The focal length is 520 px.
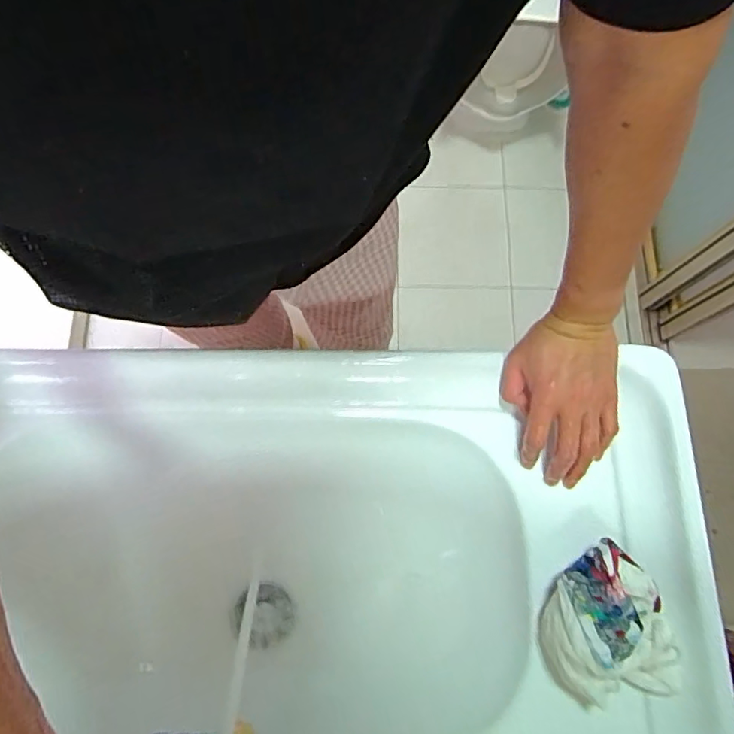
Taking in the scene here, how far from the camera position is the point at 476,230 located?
4.812 feet

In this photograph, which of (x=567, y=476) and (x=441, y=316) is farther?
(x=441, y=316)

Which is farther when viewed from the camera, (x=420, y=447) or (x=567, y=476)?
(x=420, y=447)

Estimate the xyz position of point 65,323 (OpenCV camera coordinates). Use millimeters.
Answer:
(-724, -106, 1260)

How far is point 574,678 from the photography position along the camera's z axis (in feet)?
1.402

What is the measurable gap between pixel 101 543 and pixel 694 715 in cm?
56.8

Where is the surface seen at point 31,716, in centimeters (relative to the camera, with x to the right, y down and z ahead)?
(-16.7, 17.4, 26.1)

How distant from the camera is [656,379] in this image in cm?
50.1

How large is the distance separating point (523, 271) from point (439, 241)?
24.7 cm

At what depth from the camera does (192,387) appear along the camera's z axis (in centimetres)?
50.1

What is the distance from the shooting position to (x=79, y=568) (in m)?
0.531

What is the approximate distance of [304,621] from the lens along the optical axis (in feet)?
1.887

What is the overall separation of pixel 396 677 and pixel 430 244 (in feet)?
3.794

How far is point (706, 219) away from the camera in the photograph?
1152 millimetres

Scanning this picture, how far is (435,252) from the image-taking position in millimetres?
1460

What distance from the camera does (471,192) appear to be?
1.497m

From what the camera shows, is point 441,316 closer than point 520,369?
No

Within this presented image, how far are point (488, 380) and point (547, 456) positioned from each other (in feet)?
0.290

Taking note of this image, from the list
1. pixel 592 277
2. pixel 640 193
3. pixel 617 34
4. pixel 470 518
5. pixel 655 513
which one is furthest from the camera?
pixel 470 518

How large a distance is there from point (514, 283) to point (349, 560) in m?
0.999

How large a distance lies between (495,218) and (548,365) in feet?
3.590

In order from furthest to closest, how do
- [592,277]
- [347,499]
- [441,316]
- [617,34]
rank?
[441,316], [347,499], [592,277], [617,34]

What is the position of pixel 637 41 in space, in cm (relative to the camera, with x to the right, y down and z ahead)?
(12.8, -15.4, 24.8)
